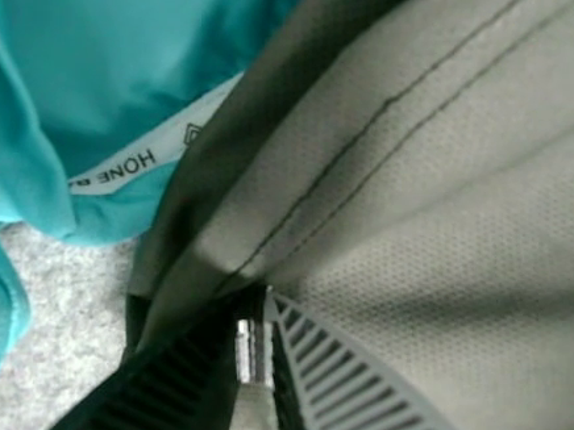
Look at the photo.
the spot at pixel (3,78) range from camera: 10 centimeters
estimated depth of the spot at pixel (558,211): 14 centimeters
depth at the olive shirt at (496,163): 13 centimeters
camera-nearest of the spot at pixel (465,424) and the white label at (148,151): the white label at (148,151)
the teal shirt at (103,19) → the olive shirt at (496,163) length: 8 centimeters
